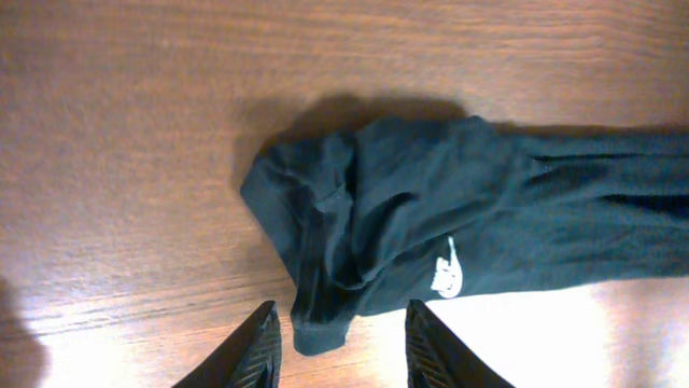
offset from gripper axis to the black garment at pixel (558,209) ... right 16.3 centimetres / down 5.5 centimetres
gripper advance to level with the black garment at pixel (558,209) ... 16.4 centimetres
